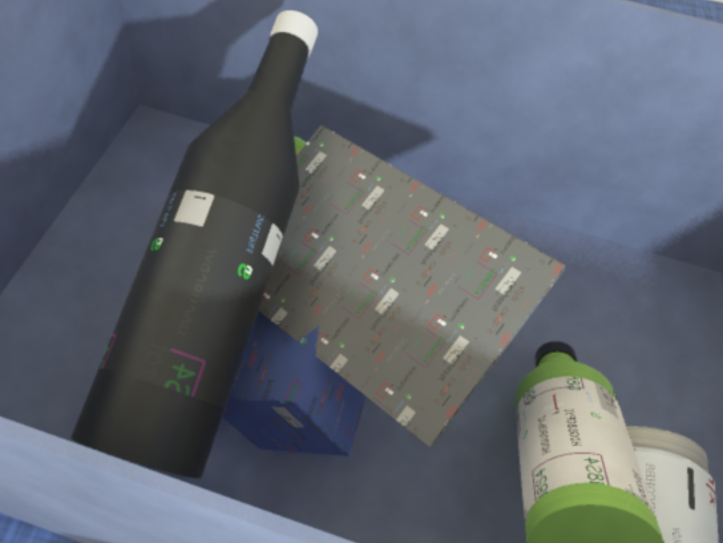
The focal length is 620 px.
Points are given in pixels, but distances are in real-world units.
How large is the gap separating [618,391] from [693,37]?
0.266m

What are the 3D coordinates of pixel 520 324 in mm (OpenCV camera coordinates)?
(90, 30, 364)

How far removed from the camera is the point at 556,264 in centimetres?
37.1

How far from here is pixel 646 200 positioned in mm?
565

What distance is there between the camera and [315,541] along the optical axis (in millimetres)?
210

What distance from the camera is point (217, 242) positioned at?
0.342m

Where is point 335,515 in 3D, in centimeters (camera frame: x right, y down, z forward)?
(-1.8, 16.8, 42.5)

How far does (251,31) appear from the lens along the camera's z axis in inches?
20.63

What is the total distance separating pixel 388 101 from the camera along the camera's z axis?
0.548m

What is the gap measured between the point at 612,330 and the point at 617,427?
0.194 metres

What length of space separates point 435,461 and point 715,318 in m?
0.299

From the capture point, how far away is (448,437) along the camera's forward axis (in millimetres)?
471

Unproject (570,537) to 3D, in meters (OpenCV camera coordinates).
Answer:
(0.105, 0.134, 0.322)

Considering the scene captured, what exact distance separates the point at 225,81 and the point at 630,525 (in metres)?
0.474

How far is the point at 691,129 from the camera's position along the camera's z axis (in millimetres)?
502

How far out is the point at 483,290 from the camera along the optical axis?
0.375m
